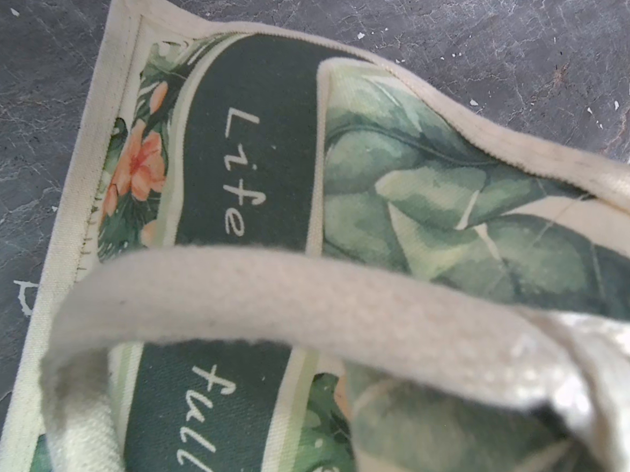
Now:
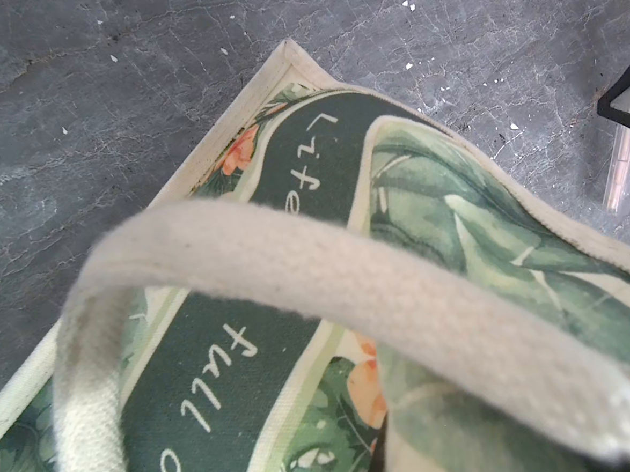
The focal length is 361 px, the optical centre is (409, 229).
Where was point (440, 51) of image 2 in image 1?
[394, 22]
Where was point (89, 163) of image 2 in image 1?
out of view
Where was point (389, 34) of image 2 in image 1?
[338, 0]
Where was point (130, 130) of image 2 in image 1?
[36, 94]
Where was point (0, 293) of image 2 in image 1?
out of view
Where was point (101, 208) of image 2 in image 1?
[1, 183]
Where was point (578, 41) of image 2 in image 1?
[537, 18]
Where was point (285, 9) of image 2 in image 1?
out of view
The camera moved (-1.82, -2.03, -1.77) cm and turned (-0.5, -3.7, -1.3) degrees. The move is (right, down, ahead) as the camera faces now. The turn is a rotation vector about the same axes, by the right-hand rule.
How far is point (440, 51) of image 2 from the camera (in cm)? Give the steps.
Same point in image 1: (394, 22)
Lens distortion: small, but non-square pixels can throw off triangulation
Depth by eye: about 34.0 cm
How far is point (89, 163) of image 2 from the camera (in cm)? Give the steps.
Same point in image 1: out of view, so can't triangulate
Depth by eye: about 25.1 cm
